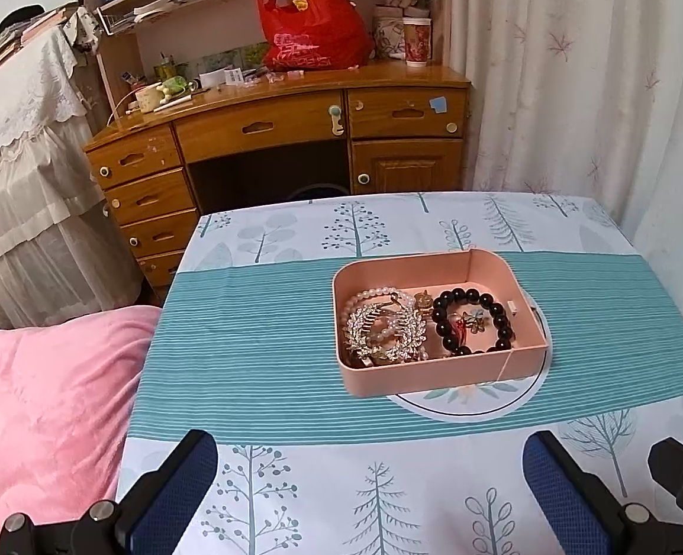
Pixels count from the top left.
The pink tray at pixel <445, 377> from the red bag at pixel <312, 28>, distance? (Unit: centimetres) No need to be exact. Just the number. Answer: 101
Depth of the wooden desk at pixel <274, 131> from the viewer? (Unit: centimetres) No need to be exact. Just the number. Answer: 97
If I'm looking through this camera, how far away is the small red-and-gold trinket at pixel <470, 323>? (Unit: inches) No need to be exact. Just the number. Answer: 14
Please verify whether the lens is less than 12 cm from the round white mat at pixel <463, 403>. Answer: nope
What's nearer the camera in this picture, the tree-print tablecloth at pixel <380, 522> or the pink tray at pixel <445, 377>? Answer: tree-print tablecloth
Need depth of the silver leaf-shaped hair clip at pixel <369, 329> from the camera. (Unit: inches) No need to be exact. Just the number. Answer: 12
